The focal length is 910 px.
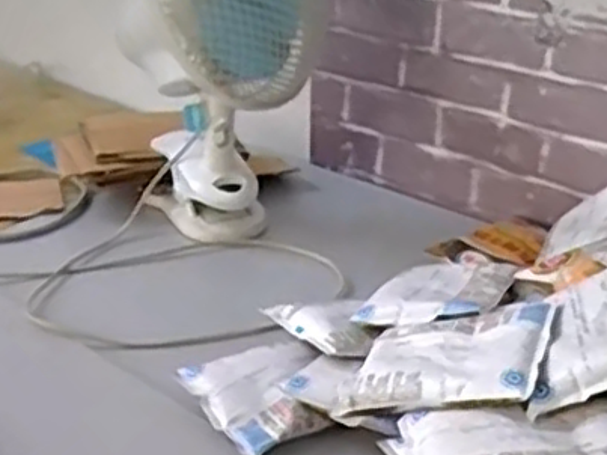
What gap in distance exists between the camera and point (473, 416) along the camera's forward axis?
0.510 meters

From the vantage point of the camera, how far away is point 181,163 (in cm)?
87.9

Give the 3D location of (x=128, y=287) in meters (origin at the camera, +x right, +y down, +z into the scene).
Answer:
(-0.152, 0.052, 0.792)

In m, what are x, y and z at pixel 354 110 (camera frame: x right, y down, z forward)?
(0.053, -0.121, 0.960)

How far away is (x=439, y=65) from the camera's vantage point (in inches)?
34.65

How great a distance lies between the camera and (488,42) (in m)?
0.839

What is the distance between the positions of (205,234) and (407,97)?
0.802ft

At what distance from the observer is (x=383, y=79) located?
93.3 centimetres

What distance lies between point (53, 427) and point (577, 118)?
505mm

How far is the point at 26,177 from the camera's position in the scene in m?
1.018

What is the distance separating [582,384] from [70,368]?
1.198ft

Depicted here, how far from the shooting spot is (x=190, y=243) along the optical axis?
85.4 centimetres

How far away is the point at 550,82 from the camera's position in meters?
0.806

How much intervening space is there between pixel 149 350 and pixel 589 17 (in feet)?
1.486

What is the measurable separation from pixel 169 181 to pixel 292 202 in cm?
13.5

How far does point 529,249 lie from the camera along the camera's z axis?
31.05 inches

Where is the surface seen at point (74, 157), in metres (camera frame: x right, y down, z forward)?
(-0.225, -0.068, 0.899)

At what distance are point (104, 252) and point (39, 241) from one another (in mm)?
70
